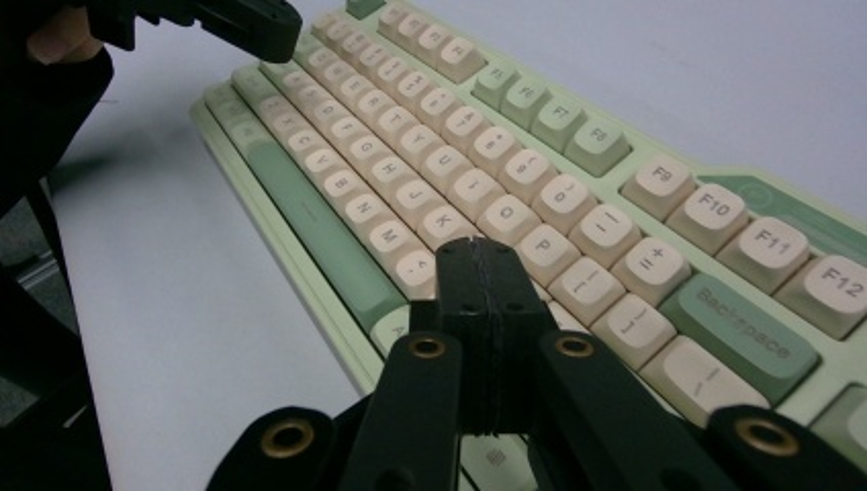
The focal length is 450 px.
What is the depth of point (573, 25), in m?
0.267
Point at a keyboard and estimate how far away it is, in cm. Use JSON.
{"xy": [399, 144], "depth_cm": 19.4}
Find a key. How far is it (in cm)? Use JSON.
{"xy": [823, 293], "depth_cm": 12.1}
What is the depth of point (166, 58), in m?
0.342
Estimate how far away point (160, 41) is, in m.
0.360
